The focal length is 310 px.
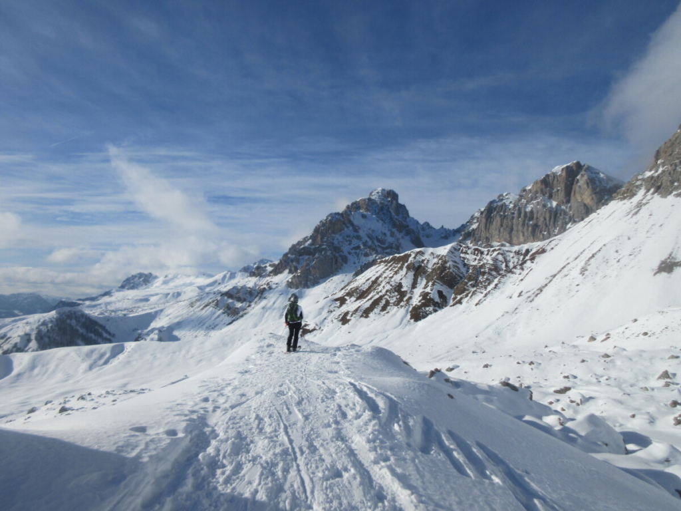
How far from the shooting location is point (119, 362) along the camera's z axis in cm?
3597

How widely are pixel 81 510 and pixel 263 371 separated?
764 centimetres

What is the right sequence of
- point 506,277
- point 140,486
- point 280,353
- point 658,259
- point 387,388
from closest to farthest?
point 140,486
point 387,388
point 280,353
point 658,259
point 506,277

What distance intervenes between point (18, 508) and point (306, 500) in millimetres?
3132

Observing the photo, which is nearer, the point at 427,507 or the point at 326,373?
the point at 427,507

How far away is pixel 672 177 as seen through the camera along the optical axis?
153 ft

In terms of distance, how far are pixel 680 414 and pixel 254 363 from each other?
14.5 m

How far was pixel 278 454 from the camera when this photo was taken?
17.1 feet

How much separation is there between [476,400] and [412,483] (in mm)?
7396

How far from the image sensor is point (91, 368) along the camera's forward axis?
37594mm

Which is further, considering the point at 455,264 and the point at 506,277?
the point at 455,264

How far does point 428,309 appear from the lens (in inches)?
2486

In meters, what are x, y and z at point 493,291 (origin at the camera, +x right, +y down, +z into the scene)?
(27.17, 6.31, 54.88)

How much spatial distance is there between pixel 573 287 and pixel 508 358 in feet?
86.6

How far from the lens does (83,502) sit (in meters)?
3.51

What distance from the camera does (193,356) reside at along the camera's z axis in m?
34.8

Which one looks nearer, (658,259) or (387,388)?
(387,388)

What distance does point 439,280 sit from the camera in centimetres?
6950

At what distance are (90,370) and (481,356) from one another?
144 ft

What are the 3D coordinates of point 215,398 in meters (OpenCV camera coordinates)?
(-3.17, 3.63, 7.84)

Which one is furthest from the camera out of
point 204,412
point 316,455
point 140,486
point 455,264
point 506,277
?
point 455,264

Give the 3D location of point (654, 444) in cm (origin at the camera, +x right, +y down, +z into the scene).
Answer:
(843, 507, 830)

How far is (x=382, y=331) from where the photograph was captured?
2410 inches
